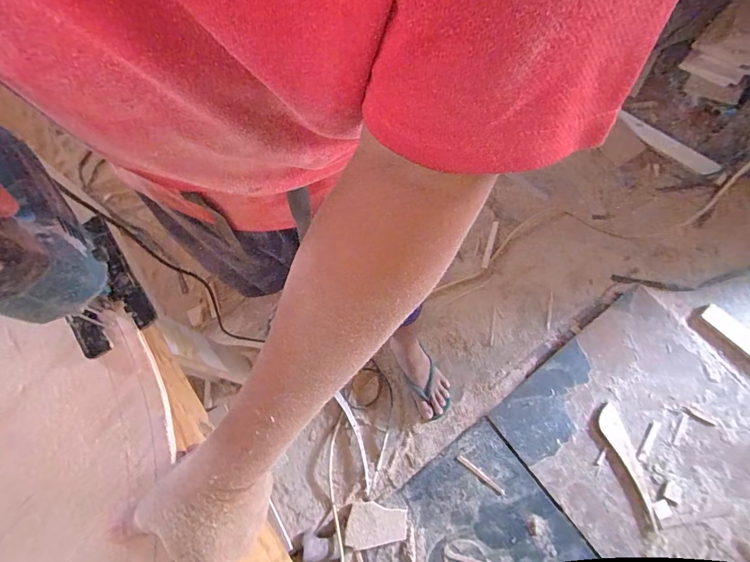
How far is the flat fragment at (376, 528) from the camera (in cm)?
101.7
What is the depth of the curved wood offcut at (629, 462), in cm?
103.5
